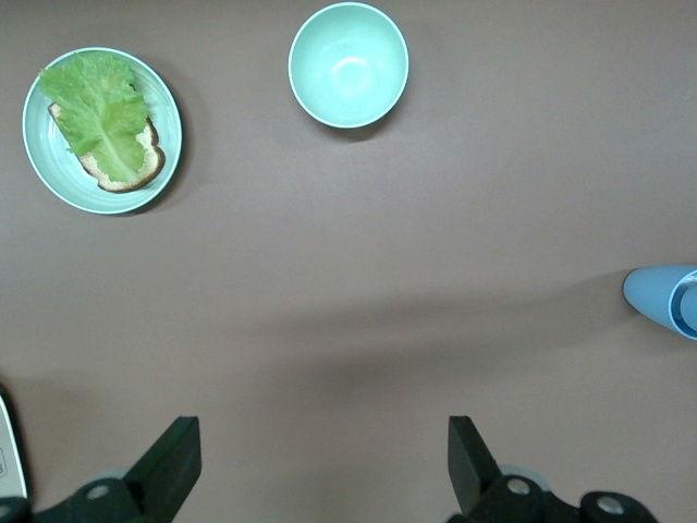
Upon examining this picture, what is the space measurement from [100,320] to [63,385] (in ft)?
0.363

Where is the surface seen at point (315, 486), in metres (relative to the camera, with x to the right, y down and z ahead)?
(-0.051, 0.308, 0.588)

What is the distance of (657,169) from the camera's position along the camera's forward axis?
517 millimetres

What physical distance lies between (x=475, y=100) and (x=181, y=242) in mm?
413

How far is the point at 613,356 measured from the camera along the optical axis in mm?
549

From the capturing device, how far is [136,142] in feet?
1.695

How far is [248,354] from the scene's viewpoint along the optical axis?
0.567m

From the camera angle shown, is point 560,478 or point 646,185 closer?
point 646,185

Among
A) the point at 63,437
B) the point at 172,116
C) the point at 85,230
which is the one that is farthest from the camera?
the point at 63,437

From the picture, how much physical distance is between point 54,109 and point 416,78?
44.9 cm

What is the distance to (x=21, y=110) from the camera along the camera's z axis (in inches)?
21.15

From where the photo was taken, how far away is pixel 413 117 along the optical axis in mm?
520

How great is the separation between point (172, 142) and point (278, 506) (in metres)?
0.514

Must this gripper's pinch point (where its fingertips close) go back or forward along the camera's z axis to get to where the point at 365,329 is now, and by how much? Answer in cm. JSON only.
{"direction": "forward", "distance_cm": 39.2}

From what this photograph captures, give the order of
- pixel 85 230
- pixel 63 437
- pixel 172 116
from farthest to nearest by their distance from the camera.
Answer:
pixel 63 437 > pixel 85 230 > pixel 172 116

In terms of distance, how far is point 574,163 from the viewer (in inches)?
20.47

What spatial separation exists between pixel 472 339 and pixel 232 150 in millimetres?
393

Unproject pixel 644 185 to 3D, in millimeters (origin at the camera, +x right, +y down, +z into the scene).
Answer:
(364, -100, 520)

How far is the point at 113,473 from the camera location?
597mm

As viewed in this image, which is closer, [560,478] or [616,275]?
[616,275]

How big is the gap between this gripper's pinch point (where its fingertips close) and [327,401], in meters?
0.425

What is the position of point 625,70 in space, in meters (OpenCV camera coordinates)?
(0.330, -0.236, 0.504)

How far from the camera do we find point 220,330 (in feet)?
1.849

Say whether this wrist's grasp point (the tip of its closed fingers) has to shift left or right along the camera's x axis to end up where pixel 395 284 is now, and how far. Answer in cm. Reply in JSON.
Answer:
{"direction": "right", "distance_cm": 6.7}

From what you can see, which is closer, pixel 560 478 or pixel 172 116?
pixel 172 116

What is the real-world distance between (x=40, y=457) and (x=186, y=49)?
0.597 m

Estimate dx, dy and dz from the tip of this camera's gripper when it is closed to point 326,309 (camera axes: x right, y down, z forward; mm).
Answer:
(-23, -5, 391)
